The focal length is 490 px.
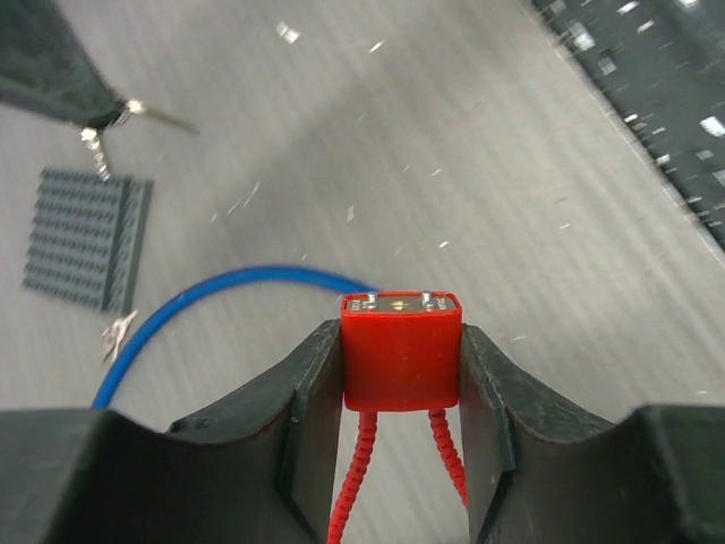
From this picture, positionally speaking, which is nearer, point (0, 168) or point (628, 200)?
point (628, 200)

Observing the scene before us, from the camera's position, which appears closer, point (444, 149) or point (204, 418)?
point (204, 418)

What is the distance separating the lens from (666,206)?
255mm

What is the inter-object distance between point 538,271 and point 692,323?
8.6 cm

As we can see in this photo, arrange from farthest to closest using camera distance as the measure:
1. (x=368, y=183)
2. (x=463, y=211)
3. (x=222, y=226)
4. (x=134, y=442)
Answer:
(x=222, y=226)
(x=368, y=183)
(x=463, y=211)
(x=134, y=442)

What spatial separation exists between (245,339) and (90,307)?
206 mm

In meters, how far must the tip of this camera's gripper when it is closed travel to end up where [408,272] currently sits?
0.19

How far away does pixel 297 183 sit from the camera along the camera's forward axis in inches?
15.29

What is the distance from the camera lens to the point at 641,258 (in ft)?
0.85

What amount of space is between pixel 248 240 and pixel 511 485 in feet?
1.19

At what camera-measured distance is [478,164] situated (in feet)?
1.03

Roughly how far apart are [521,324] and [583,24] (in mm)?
187

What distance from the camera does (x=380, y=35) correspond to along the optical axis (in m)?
0.36

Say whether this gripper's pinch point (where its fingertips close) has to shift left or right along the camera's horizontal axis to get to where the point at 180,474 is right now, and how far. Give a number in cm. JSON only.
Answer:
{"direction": "left", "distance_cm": 2.8}

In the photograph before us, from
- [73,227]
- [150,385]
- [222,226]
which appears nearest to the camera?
[222,226]

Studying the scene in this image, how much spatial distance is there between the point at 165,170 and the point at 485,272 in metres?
0.32

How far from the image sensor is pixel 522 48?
30.5 centimetres

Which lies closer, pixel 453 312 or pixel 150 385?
pixel 453 312

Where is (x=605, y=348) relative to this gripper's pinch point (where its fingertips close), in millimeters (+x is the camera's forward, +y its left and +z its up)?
(116, -127, -25)

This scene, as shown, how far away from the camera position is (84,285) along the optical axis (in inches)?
19.00

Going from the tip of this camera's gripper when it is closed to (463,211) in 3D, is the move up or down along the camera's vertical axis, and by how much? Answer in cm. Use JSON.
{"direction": "up", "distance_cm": 5.8}

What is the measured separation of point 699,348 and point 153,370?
42.3 cm

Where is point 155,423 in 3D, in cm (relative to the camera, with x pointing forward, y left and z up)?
(44.7, 18.0, -13.3)

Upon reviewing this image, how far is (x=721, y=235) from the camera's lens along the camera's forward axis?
0.789 feet

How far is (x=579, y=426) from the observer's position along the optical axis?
0.07 metres

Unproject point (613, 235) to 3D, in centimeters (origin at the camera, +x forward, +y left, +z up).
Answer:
(26.8, -14.4, 2.1)

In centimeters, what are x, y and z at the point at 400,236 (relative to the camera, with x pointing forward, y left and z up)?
(33.9, -2.7, 2.5)
